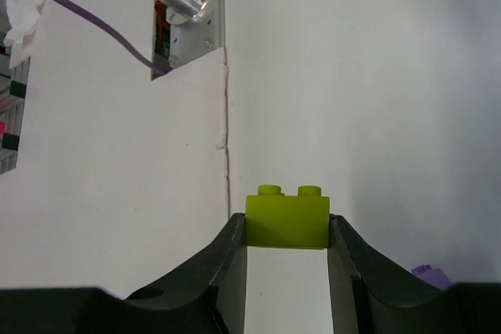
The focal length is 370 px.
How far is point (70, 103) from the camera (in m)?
0.61
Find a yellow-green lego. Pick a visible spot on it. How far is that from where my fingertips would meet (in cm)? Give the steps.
Where the fingertips would meet: pixel (288, 224), depth: about 14.9 cm
Yellow-green lego: pixel (279, 220), depth: about 13.7 cm
Forward = object depth - fingertip depth = 13.7 - 14.9 = -1.2 cm
Right of the fingertips: about -0.3 cm
Down from the fingertips: about -0.3 cm
Total distance = sqrt(forward^2 + right^2 + down^2) = sqrt((-1.2)^2 + (-0.3)^2 + (-0.3)^2) = 1.3 cm
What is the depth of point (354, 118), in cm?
33.2
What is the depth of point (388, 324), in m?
0.06
